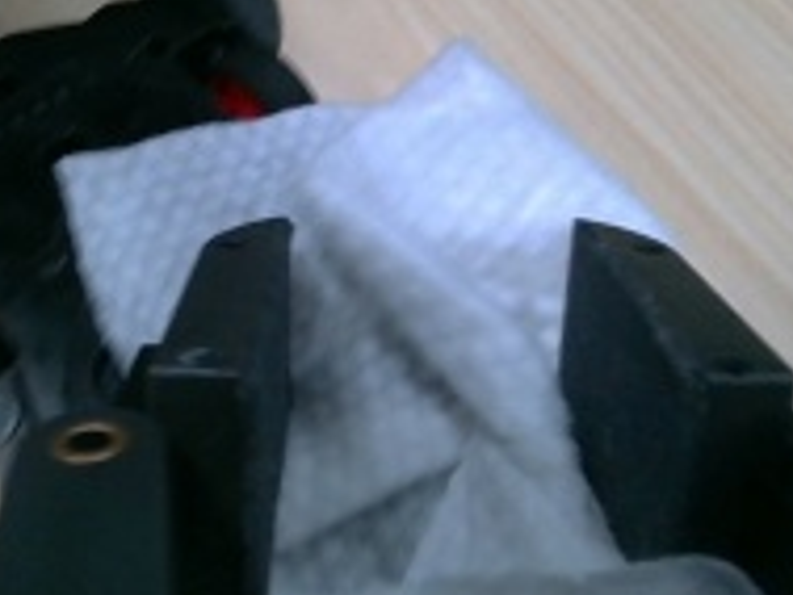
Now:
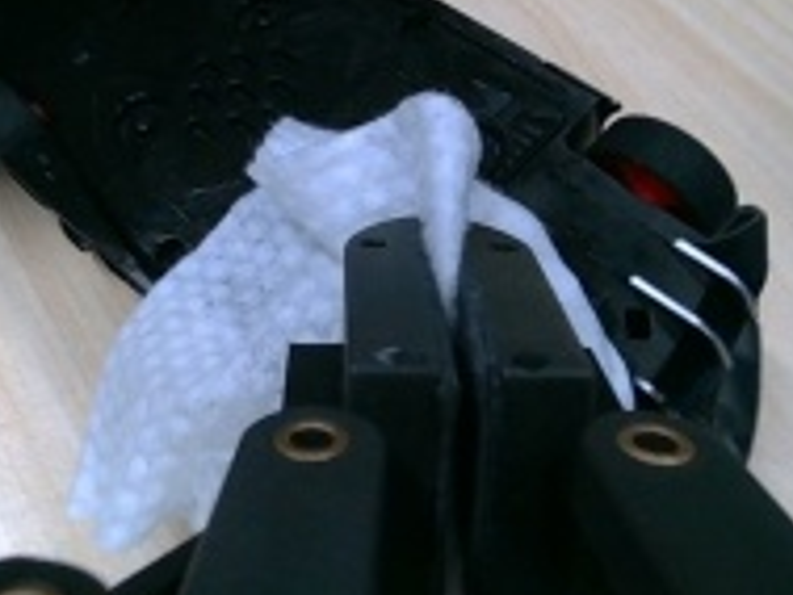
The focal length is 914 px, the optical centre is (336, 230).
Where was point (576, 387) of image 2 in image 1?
on the gripper
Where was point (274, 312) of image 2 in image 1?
hidden
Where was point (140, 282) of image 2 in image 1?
hidden
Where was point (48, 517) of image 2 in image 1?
out of view
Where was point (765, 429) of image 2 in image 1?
out of view
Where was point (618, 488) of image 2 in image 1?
on the gripper
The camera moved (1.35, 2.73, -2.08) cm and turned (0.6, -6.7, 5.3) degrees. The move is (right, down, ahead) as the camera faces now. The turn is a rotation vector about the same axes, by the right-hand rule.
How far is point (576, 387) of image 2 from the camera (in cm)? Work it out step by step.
Match in image 1: it moves with the camera, so can't triangulate
Depth: about 7.2 cm
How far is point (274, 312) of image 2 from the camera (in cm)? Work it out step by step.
Match in image 1: hidden, so can't triangulate
Depth: about 10.5 cm
